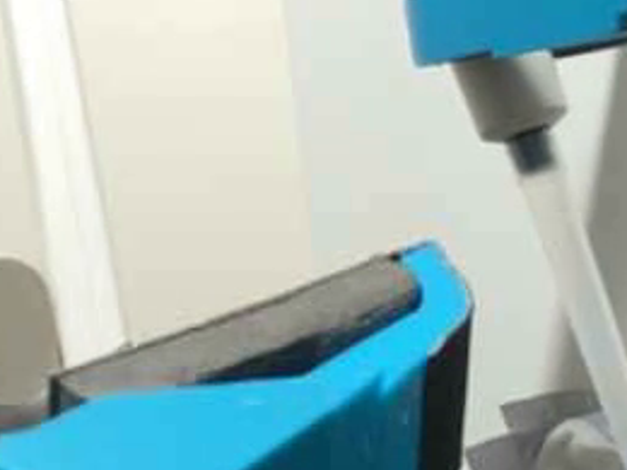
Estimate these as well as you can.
What is the depth value of point 37,172? Roughly is fine. Tell me briefly.
Answer:
33 cm or so.
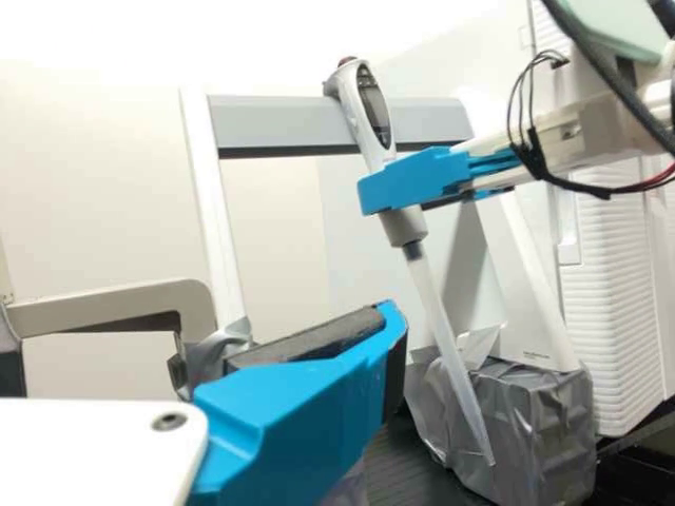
What is the depth value of point 429,180? Roughly is fine. Tell me briefly.
Answer:
31 cm or so.
